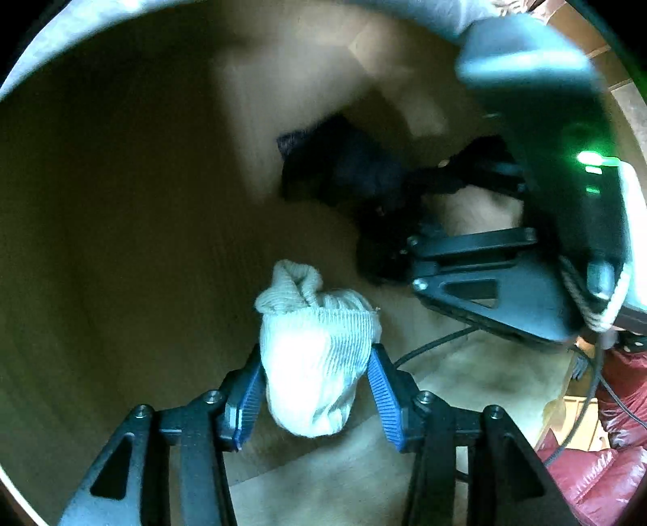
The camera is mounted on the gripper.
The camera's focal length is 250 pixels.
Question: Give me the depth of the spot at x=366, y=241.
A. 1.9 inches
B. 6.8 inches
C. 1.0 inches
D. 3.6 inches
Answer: B.

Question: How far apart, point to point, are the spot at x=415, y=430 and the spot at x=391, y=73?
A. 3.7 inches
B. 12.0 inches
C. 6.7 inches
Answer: B.

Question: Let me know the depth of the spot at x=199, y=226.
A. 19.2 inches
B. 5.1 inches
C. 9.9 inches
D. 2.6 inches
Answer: B.

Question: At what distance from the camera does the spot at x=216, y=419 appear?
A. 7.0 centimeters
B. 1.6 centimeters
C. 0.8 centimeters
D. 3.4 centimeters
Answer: A.

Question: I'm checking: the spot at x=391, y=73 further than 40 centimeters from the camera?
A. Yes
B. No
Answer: B.

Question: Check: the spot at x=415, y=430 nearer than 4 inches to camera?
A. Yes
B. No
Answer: A.

